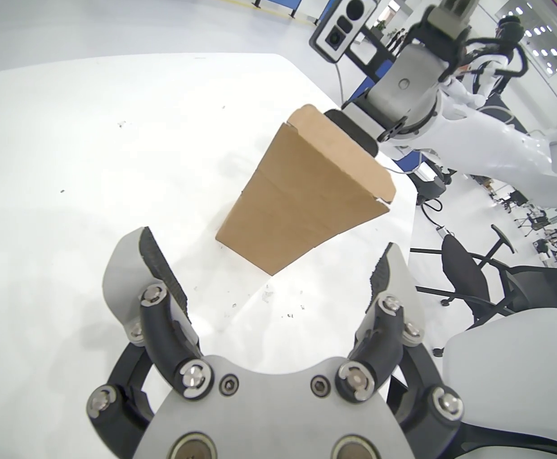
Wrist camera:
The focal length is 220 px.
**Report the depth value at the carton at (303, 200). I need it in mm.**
Roughly 151 mm

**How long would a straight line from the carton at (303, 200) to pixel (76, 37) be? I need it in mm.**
Roughly 1997 mm

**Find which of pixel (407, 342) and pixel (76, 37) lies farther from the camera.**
Pixel (76, 37)

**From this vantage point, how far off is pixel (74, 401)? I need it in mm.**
Roughly 122 mm

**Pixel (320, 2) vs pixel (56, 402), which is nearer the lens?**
Pixel (56, 402)

